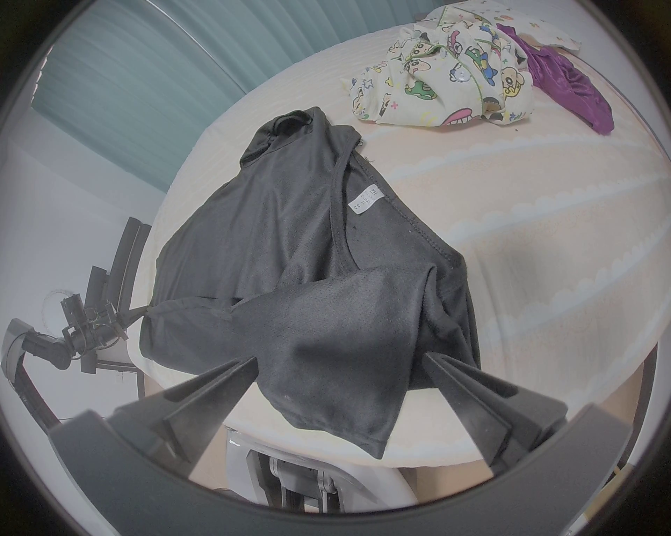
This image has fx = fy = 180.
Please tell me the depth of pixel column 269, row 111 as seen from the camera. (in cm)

The depth is 37.9 cm.

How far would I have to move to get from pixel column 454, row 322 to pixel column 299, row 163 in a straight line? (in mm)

I'd say 231 mm.

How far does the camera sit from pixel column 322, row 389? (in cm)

Looks like 11.7 cm.

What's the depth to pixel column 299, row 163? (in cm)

Depth: 20.6 cm.

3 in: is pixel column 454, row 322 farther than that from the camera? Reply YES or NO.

YES

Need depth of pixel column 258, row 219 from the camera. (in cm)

It's about 20.7 cm away.

